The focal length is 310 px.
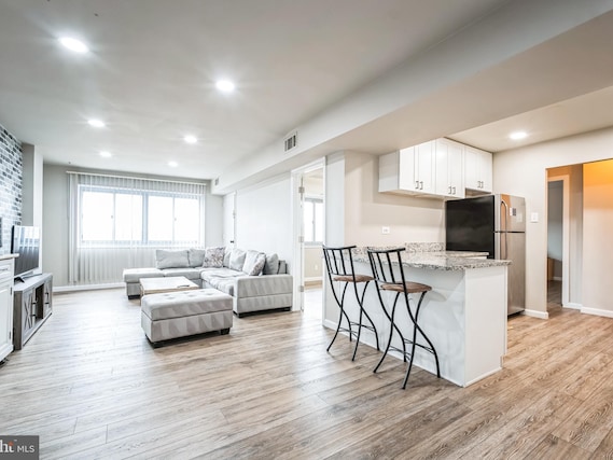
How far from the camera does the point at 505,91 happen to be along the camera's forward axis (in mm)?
2164

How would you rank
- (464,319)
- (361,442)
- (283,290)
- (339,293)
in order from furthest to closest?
(283,290), (339,293), (464,319), (361,442)

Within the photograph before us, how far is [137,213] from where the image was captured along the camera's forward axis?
6.92 m

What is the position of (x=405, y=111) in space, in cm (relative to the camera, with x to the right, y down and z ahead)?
(80, -96, 253)

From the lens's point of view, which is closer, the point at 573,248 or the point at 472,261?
the point at 472,261

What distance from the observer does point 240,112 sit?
3.43 meters

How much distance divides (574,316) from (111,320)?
640cm

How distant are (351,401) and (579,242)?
487cm

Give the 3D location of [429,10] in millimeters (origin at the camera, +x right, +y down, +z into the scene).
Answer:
(719, -1285, 1825)

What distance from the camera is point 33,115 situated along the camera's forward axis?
11.8ft

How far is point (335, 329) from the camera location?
3.80m

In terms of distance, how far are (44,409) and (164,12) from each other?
261 centimetres

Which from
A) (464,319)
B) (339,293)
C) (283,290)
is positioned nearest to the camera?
(464,319)

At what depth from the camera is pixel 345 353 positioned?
2.99 m

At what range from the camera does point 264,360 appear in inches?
112

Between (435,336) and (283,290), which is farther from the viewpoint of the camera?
(283,290)

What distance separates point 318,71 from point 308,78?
13cm

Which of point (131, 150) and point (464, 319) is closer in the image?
point (464, 319)

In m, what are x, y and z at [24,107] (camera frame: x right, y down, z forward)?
(-2.99, -1.30, 3.34)

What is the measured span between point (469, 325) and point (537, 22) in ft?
6.50

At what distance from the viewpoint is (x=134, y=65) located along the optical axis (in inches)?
98.1

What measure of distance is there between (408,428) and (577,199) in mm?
4985

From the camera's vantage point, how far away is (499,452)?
1627 mm
